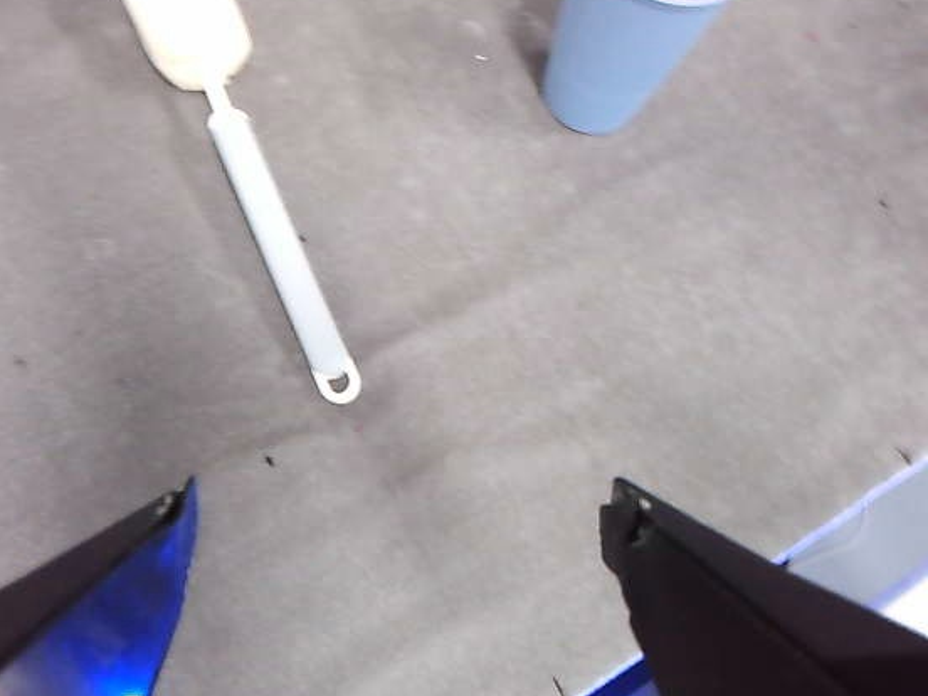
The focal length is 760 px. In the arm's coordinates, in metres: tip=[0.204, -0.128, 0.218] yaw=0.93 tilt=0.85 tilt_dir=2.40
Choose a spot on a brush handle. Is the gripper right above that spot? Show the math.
Brush handle: at (332, 363)
Where the gripper would land: (349, 651)
Gap right in the picture ≈ -0.012 m
Gap up in the picture ≈ 0.125 m
Picture right, in the arm's axes = (cos(yaw), sin(yaw)) = (cos(0.93), sin(0.93)) = (0.598, 0.802)
Picture up, in the arm's axes = (-sin(yaw), cos(yaw)) = (-0.802, 0.598)
Move = gap right × picture right + gap up × picture up = -0.012 × (0.598, 0.802) + 0.125 × (-0.802, 0.598) = (-0.107, 0.065) m
Target = tip + move = (0.204, -0.128) + (-0.107, 0.065) = (0.097, -0.063) m
Distance to move = √((-0.107)² + 0.065²) = 0.125 m
Lined up (within 0.02 m)? 0.125 ≥ 0.02, so no
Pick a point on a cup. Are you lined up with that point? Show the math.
Cup: at (638, 5)
Where the gripper would land: (349, 651)
Gap right in the picture ≈ 0.122 m
Gap up in the picture ≈ 0.269 m
Picture right, in the arm's axes = (cos(yaw), sin(yaw)) = (cos(0.93), sin(0.93)) = (0.598, 0.802)
Picture up, in the arm's axes = (-sin(yaw), cos(yaw)) = (-0.802, 0.598)
Move = gap right × picture right + gap up × picture up = 0.122 × (0.598, 0.802) + 0.269 × (-0.802, 0.598) = (-0.143, 0.259) m
Target = tip + move = (0.204, -0.128) + (-0.143, 0.259) = (0.061, 0.131) m
Distance to move = √((-0.143)² + 0.259²) = 0.296 m
Lined up (within 0.02 m)? 0.296 ≥ 0.02, so no
